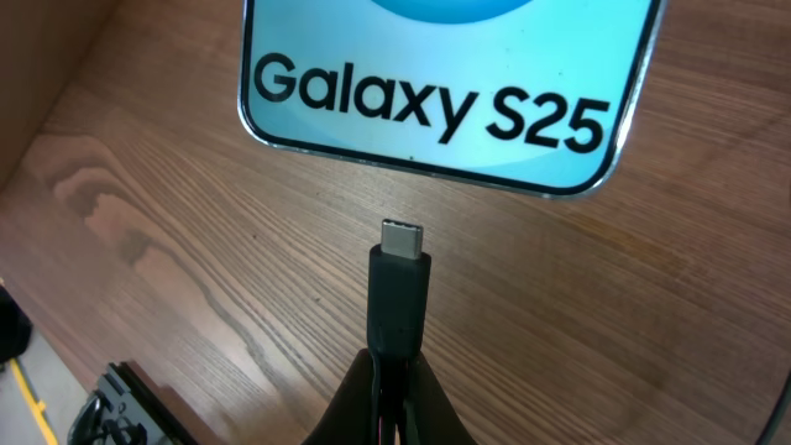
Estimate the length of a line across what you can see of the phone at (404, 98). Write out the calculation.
Real size ~ 6.7 cm
Opposite edges: (239, 98), (637, 98)
Apparent size = 637 - 239 = 398 px
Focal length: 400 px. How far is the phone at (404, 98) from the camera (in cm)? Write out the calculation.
Depth = focal length * real size / apparent size = 400 * 6.7 / 398 = 6.7 cm
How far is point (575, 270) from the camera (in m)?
0.310
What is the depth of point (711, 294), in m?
0.278
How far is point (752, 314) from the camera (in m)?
0.267
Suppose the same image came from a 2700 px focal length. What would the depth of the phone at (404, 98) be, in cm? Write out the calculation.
Depth = focal length * real size / apparent size = 2700 * 6.7 / 398 = 45.5 cm
